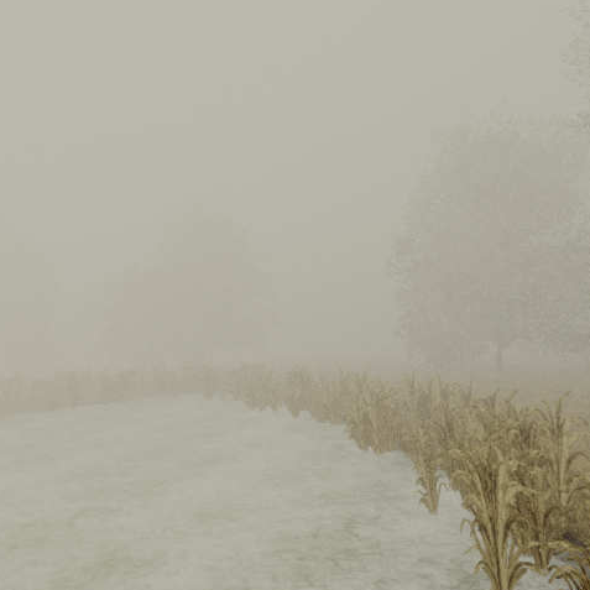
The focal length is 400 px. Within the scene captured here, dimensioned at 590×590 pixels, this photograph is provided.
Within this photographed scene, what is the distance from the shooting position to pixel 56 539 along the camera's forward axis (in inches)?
280

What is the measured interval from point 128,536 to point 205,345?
3425 centimetres

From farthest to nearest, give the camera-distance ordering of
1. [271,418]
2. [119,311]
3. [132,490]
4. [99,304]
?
[99,304] > [119,311] > [271,418] > [132,490]

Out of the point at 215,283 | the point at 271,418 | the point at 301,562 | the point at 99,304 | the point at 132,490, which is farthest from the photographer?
the point at 99,304

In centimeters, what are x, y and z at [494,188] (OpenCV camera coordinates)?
(1168, -623, 2448)

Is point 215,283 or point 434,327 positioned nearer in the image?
point 434,327

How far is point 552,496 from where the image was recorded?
22.3 feet

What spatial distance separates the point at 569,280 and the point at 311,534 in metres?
27.6

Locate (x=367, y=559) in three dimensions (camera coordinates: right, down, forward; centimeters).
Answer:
(113, 417, 613)

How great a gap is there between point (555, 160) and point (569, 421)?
89.3 ft

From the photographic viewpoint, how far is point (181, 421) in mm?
17388

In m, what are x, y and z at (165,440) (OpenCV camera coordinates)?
(-4.85, 5.43, 14.19)

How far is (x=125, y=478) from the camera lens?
34.4 ft

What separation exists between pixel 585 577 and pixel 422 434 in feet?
19.1

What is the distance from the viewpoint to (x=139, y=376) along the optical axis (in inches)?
847

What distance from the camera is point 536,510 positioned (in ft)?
16.9

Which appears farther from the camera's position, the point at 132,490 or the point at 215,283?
the point at 215,283

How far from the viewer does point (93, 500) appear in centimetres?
900

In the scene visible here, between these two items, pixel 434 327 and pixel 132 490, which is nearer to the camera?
pixel 132 490

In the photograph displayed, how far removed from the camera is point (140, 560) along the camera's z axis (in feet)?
20.9

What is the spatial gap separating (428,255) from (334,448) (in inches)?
963

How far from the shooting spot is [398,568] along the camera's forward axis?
5.82 metres
